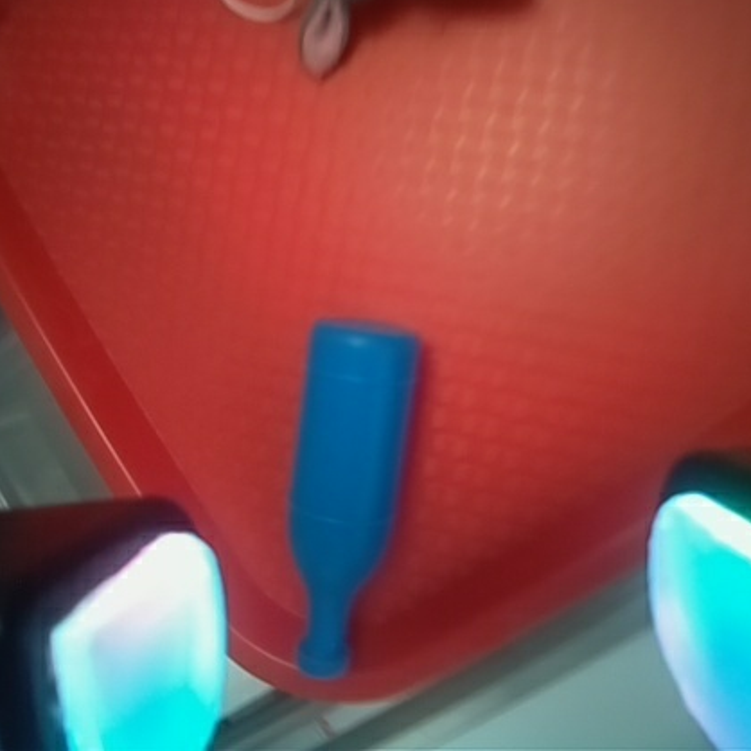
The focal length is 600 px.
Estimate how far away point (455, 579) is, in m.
0.19
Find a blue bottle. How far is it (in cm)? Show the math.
Location: (362, 363)
Edge pixels: (292, 493), (394, 508)
Size in the image = √((394 - 292)² + (508 - 493)²) = 103 px
Physical size ≈ 3.0 cm
Distance from the camera = focal length · physical size / size in the image = 600 · 3.0 / 103 = 17.5 cm
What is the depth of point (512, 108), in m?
0.18
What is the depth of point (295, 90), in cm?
18.9
